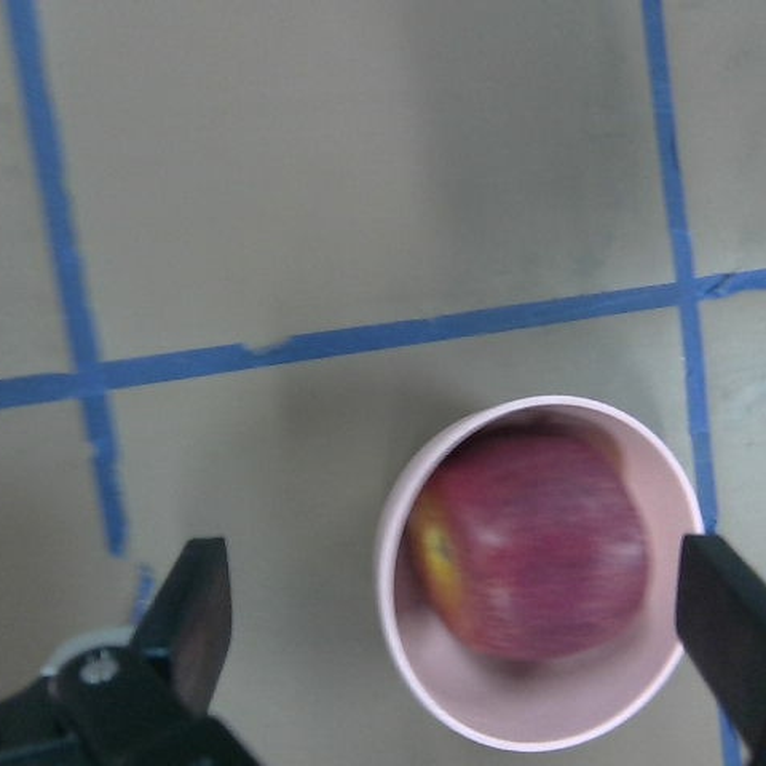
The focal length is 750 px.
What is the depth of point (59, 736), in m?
0.09
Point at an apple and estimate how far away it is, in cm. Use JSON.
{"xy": [524, 530], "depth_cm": 23.7}
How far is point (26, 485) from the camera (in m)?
0.25
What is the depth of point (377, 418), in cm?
28.5
